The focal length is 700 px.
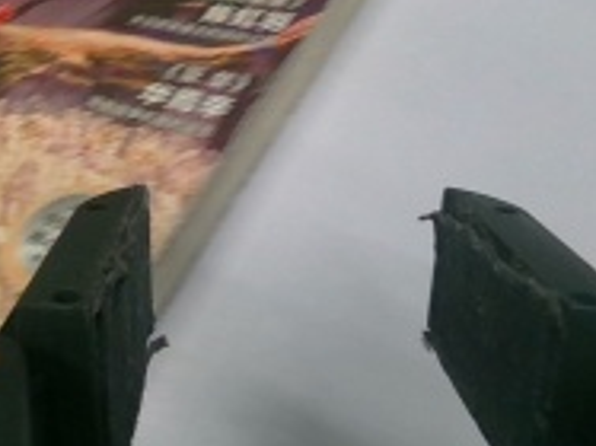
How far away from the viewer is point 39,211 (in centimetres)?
15.0

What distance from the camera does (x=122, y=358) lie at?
0.269 feet

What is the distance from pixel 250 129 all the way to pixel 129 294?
0.265 feet

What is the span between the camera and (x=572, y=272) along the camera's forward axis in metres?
0.079

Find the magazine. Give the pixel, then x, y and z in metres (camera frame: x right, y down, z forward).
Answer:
(43, 43), at (-0.070, -0.049, 0.184)

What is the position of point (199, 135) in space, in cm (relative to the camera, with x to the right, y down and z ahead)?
(-2.3, -2.0, 16.0)

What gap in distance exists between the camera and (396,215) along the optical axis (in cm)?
15.4

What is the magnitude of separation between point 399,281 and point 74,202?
7.3cm

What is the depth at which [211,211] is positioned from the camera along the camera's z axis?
0.499 ft

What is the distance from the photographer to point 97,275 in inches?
3.01

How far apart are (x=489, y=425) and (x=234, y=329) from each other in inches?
2.48

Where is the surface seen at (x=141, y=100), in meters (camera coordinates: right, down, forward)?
(-0.039, -0.030, 0.169)

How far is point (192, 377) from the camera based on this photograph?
0.133m

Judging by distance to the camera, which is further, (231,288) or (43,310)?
(231,288)

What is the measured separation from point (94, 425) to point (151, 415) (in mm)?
58

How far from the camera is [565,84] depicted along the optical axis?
176 millimetres

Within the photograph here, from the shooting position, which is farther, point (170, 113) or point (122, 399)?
point (170, 113)

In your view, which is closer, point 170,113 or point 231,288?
point 231,288
